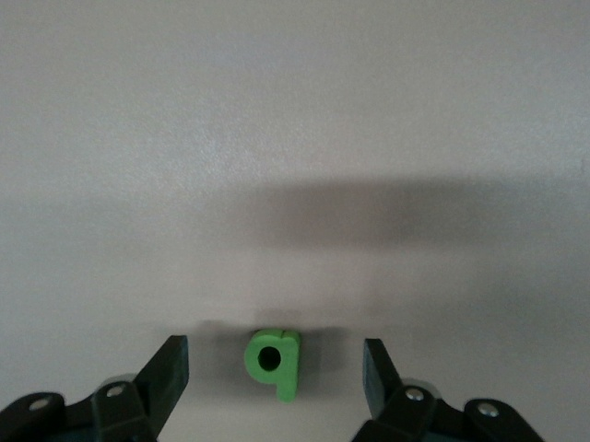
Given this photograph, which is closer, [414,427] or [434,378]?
[414,427]

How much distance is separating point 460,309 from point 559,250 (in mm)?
49

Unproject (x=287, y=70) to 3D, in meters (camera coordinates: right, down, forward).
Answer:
(-0.005, -0.067, 0.153)

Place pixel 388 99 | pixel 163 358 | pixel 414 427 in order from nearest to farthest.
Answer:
pixel 414 427
pixel 163 358
pixel 388 99

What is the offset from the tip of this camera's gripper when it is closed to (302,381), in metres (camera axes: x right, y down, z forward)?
(0.013, 0.012, 0.005)

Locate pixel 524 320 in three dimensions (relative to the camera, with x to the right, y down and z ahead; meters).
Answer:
(0.101, 0.043, 0.158)

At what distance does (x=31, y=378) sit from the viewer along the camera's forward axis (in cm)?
17.8

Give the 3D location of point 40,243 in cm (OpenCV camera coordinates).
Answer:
(-12.4, 0.9, 17.0)

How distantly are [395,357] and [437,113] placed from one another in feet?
0.36

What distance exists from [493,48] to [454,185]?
5.8cm

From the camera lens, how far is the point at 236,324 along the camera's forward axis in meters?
0.17

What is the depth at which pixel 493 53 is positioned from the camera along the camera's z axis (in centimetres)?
14.7

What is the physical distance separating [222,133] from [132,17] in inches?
2.49

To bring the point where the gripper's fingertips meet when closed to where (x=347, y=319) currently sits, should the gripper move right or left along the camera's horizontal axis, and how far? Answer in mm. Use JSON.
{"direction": "right", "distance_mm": 33}

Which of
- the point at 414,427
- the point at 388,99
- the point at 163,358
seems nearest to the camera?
the point at 414,427

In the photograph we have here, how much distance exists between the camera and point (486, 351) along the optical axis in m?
0.16

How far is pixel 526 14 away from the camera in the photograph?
0.473 ft

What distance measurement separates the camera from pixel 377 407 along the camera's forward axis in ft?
0.41

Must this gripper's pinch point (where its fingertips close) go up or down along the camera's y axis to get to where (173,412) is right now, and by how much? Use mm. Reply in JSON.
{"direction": "down", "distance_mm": 31}

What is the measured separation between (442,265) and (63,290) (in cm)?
17.9

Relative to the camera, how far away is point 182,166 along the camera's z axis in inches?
6.34

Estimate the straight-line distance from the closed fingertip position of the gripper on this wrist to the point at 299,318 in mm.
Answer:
22

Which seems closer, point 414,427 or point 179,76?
point 414,427

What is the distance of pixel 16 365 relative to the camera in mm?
178

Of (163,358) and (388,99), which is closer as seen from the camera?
(163,358)

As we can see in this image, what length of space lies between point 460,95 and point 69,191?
0.592ft

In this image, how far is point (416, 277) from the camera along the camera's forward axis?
0.16 m
